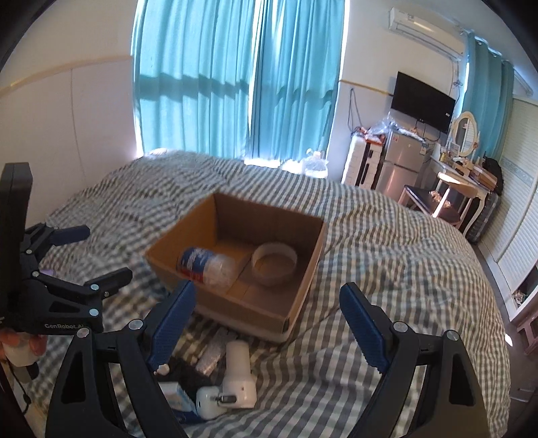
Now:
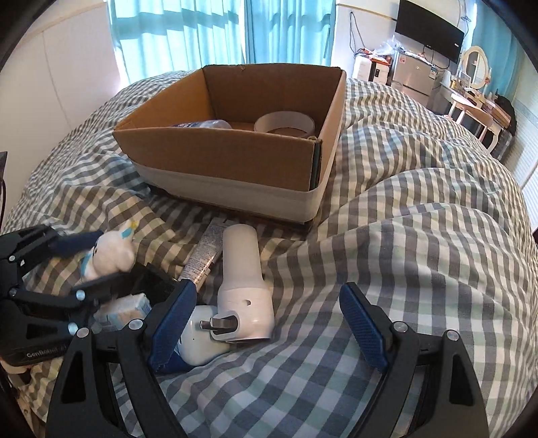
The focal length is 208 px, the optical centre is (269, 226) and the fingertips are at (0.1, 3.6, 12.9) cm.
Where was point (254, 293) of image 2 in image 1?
[246, 383]
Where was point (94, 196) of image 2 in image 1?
[129, 300]
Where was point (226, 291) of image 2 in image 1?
[228, 381]
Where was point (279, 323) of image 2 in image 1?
[259, 400]
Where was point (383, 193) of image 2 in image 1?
[338, 322]
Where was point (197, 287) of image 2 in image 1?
[208, 374]
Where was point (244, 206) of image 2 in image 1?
[241, 329]
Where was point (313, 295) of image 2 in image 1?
[281, 385]
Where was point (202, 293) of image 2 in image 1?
[211, 376]
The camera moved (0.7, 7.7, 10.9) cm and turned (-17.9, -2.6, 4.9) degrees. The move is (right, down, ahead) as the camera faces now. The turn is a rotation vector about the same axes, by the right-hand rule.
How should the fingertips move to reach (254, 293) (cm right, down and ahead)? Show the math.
Match in image 1: (246, 383)
Lens distortion: too large to triangulate
Estimated depth ~ 14.5 cm
Right of the camera ~ -1.0 cm
Down from the camera ~ 4.9 cm
Offset = (right, down, depth) - fingertips = (-1.0, 4.9, 14.5) - (0.1, 3.6, 12.9) = (-1.1, 1.3, 1.6) cm
Between the fingers? maybe
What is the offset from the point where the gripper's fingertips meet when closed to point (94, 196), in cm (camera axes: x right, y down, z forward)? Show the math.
Match in image 1: (129, 300)
Lens distortion: too large to triangulate
Estimated depth ~ 17.0 cm
Right of the camera ~ -19.6 cm
Down from the camera ~ -3.3 cm
Offset = (right, down, depth) - fingertips = (-19.6, -3.3, 17.0) - (0.1, 3.6, 12.9) = (-19.7, -6.9, 4.1) cm
Between the fingers? no
